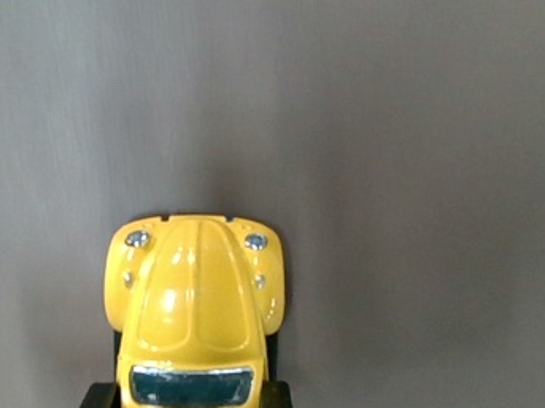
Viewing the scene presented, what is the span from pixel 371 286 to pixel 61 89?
10.1 cm

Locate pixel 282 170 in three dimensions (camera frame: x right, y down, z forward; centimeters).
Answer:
(0.2, -0.9, 17.0)

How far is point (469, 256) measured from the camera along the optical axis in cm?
17.8

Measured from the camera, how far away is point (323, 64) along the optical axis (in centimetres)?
16.7

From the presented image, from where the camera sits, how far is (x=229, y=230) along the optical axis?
0.156 meters

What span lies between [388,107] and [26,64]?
99 millimetres

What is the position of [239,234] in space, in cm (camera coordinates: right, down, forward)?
(-0.9, 0.8, 15.7)

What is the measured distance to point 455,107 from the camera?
0.172m

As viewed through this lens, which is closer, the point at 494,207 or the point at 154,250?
the point at 154,250

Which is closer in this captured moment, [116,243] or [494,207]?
[116,243]

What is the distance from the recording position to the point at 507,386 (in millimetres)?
185

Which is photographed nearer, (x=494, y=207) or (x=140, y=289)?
(x=140, y=289)

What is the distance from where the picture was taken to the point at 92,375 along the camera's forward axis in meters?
0.173

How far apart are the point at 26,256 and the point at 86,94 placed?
48 millimetres

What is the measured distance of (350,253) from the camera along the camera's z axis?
6.89 inches

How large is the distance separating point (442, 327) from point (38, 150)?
0.124 m

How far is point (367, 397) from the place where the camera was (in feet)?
0.595

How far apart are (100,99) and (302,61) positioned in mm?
55

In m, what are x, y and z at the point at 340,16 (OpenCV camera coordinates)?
(0.018, -0.050, 0.165)

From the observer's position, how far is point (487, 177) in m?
0.175

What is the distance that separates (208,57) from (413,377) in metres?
0.107
